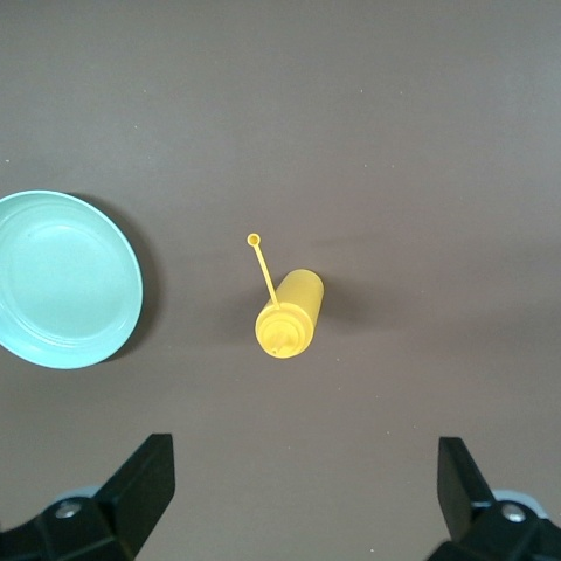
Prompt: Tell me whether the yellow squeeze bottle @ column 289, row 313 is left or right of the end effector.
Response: left

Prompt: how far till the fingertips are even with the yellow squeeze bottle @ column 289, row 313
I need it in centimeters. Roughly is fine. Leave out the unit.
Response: 20

